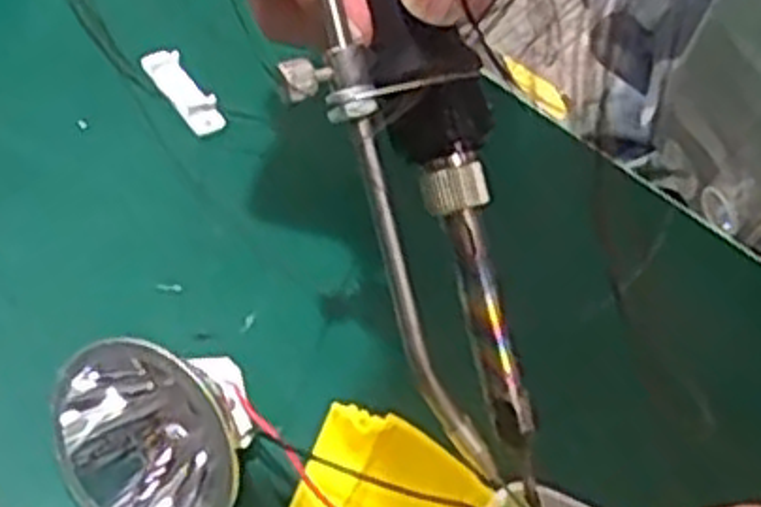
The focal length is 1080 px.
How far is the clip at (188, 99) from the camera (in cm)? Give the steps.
Edge pixels: (153, 52), (219, 133)
Actual size ≈ 3.1 cm
Size in pixels = sqrt((219 - 153)^2 + (133 - 52)^2) = 104 px
Depth = focal length * actual size / size in pixels = 1080 * 3.1 / 104 = 32.2 cm
